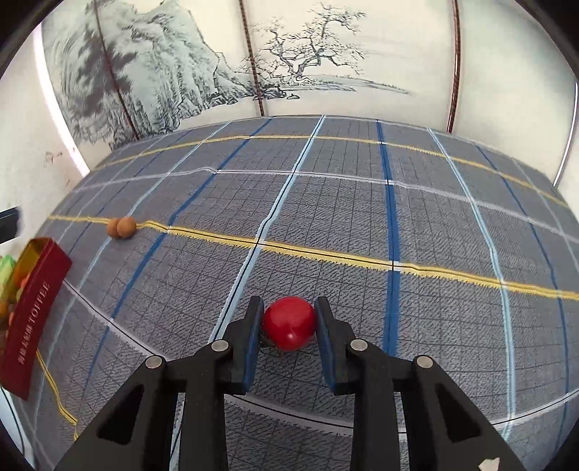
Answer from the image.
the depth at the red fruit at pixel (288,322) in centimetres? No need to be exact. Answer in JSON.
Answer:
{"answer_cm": 10}
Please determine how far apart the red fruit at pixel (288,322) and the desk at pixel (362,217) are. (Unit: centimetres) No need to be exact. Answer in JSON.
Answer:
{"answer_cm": 12}
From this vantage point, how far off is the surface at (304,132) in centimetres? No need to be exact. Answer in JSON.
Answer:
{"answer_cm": 33}
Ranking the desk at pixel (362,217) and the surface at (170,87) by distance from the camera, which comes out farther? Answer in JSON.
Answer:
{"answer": "surface at (170,87)"}
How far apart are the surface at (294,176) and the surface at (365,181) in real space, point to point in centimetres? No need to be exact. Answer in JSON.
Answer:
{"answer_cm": 8}
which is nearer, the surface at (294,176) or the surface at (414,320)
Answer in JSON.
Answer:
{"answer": "surface at (414,320)"}
